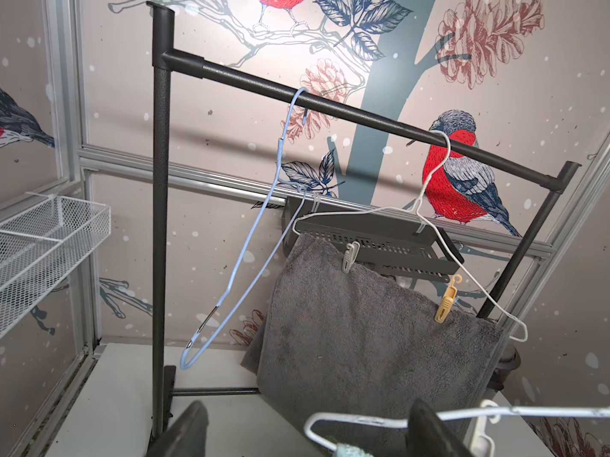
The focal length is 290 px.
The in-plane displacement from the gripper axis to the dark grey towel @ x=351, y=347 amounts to 3.3 inches to the right and 11.7 inches down.
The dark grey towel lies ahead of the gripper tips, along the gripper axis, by 12.9 inches.
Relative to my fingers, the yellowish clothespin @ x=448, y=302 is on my right.
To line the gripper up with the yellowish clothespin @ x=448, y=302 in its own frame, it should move 7.9 inches to the right and 6.2 inches down.
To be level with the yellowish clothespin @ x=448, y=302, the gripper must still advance 10.6 inches.
